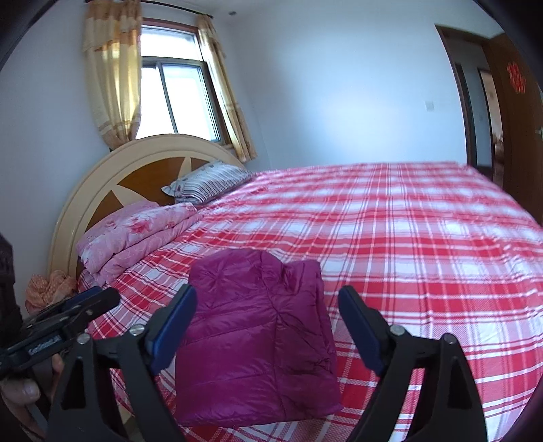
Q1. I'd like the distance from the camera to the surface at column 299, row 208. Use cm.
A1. 74.3

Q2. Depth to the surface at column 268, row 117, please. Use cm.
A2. 218.3

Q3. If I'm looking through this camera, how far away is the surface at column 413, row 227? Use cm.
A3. 43.1

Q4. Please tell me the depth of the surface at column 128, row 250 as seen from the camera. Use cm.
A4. 67.4

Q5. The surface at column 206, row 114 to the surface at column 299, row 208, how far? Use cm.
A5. 159.9

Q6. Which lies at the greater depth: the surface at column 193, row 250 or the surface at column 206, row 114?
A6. surface at column 206, row 114

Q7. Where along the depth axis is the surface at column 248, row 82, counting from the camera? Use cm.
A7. 202.8

